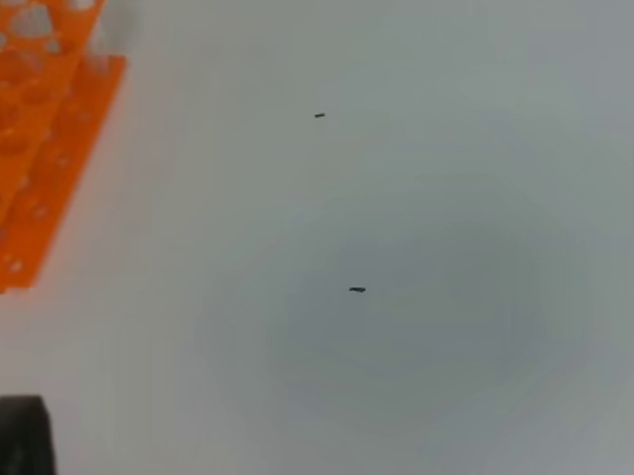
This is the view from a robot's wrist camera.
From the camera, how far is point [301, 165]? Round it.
Approx. 51 centimeters.
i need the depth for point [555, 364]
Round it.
Approx. 43 centimeters.
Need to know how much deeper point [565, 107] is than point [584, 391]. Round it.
Approx. 11 centimeters.
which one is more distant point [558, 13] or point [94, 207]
Point [558, 13].
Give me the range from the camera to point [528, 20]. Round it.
Approx. 58 centimeters.
